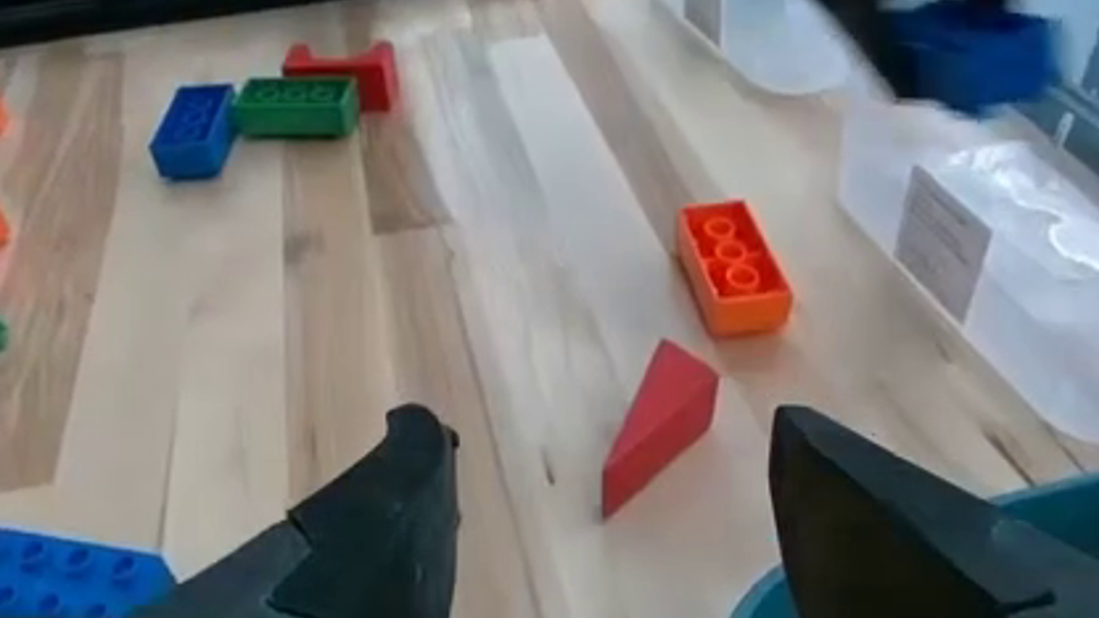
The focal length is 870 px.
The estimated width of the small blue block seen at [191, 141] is four centimetres.
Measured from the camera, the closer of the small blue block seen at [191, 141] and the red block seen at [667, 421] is the red block.
